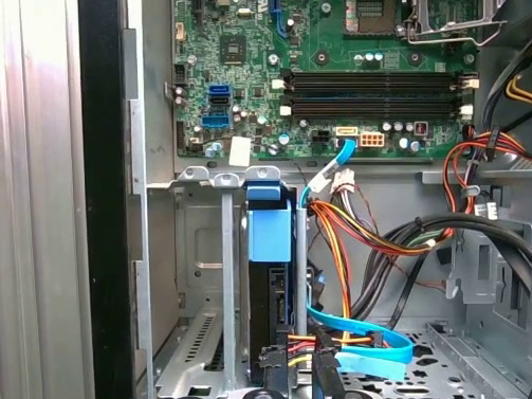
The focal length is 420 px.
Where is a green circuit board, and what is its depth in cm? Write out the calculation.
Position in the image: (234, 47)
Opposite edges: (176, 58), (475, 58)
Size in the image = 475 - 176 = 299 px
Physical size ≈ 24.4 cm
Depth = focal length × physical size / size in the image = 420 × 24.4 / 299 = 34.3 cm
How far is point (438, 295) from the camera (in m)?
0.372
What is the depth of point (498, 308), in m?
0.311
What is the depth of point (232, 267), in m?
0.217
